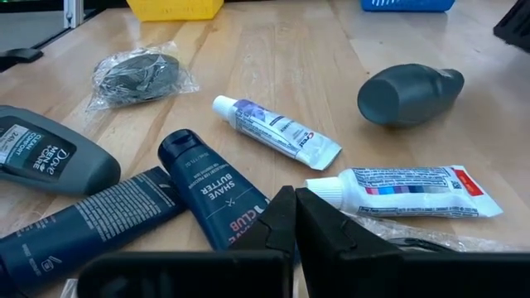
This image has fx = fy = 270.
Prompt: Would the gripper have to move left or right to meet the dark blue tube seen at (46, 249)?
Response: left

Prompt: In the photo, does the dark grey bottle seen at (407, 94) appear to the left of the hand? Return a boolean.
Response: False

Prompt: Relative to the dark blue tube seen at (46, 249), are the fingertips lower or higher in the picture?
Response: Higher

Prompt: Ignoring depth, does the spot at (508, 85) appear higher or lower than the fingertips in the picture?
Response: Higher

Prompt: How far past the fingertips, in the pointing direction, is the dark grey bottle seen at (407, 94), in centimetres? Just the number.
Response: 8.0

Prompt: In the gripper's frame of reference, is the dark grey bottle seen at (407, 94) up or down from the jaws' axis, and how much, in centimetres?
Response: up by 2.9

